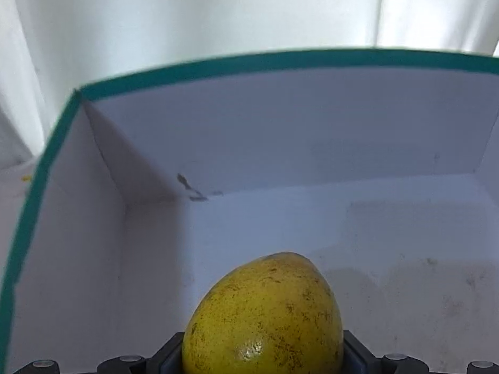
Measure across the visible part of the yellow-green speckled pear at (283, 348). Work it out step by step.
True size ~ 5.1 cm
Edges: (183, 372), (343, 334)
Apparent size = sqrt((343 - 183)**2 + (372 - 334)**2) = 164 px
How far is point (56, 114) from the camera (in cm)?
29.8
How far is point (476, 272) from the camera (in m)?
0.235
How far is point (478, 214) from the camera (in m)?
0.262
